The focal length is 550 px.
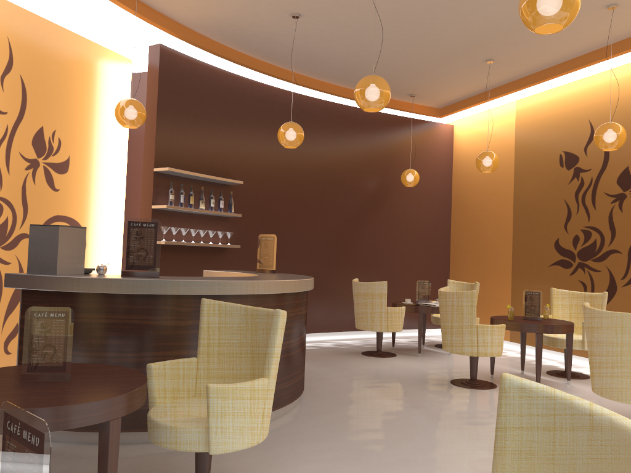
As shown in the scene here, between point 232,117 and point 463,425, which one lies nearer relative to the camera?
point 463,425

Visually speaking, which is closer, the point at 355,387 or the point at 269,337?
the point at 269,337

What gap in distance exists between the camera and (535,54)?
23.0ft

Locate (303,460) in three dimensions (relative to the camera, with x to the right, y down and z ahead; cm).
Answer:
(-8, 142, 346)

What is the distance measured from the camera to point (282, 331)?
110 inches

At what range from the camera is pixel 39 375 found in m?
2.47

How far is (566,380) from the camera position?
6213mm

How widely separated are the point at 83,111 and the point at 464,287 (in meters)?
5.98

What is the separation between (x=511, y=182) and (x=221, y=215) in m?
4.56

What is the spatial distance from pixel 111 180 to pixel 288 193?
101 inches

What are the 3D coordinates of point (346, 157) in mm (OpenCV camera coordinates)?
(509, -1294, 8931)

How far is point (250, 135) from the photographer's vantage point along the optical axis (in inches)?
307

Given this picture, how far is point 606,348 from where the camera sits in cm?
391

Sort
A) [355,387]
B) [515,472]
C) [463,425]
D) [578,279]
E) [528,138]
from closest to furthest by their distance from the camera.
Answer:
[515,472], [463,425], [355,387], [578,279], [528,138]

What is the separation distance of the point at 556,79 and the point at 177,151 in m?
5.24

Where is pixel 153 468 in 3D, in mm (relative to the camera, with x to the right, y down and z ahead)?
(-962, 1374, 3236)

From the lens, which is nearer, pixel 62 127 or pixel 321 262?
pixel 62 127

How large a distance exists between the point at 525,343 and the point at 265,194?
13.2 ft

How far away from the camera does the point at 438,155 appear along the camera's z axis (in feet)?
32.2

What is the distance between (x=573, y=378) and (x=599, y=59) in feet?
12.7

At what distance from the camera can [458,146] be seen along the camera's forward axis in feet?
32.3

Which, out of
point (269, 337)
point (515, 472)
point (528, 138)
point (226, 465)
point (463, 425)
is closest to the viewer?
point (515, 472)

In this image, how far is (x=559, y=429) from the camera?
1.21 metres
